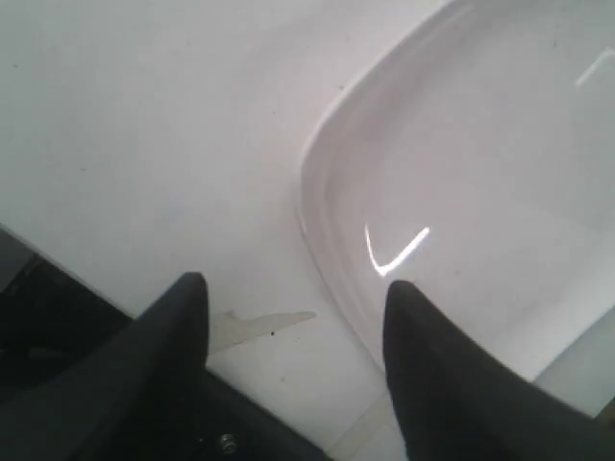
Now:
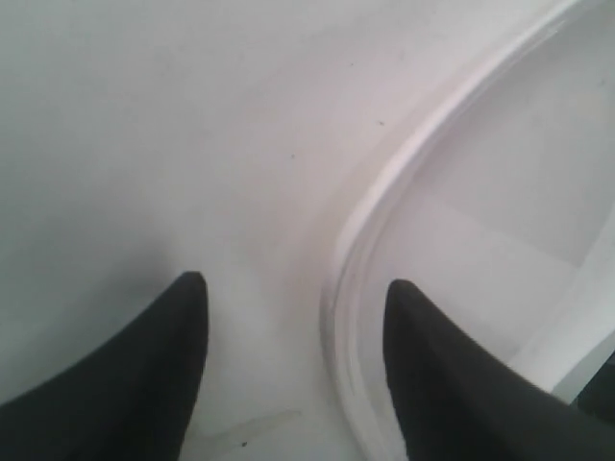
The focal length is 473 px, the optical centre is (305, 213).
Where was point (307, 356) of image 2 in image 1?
[303, 275]
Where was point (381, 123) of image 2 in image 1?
[334, 95]
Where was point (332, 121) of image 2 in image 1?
[292, 97]
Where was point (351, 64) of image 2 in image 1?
[300, 56]
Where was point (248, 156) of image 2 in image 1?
[234, 125]
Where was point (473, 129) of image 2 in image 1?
[420, 95]
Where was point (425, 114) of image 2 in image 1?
[371, 87]
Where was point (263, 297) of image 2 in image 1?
[260, 226]
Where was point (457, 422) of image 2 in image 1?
on the gripper
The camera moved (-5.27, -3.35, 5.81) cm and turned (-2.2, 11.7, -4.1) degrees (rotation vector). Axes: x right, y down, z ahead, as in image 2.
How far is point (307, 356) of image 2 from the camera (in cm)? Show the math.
Match in image 1: (303, 275)
Lens distortion: small
With the camera's turn undone = (303, 275) rotated by (2.2, -11.7, 4.1) degrees = (201, 254)
Shift in x = 201 − 307 = -106 px
Pixels from centre = 201 − 305 = -104 px
Depth = (focal length × move right − pixels from centre × move ahead) ÷ shift = (473 × (-5.27) − (-104) × 5.81) ÷ (-106) = (-2492.71 − (-604.24)) ÷ (-106) = -1888.47 ÷ (-106) = 17.8 cm
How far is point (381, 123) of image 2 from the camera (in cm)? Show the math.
Match in image 1: (334, 95)
Lens distortion: small
With the camera's turn undone = (334, 95) rotated by (2.2, -11.7, 4.1) degrees = (246, 74)
Shift in x = 246 − 381 = -135 px
Pixels from centre = 246 − 305 = -59 px
Depth = (focal length × move right − pixels from centre × move ahead) ÷ shift = (473 × (-5.27) − (-59) × 5.81) ÷ (-135) = (-2492.71 − (-342.79)) ÷ (-135) = -2149.92 ÷ (-135) = 15.9 cm
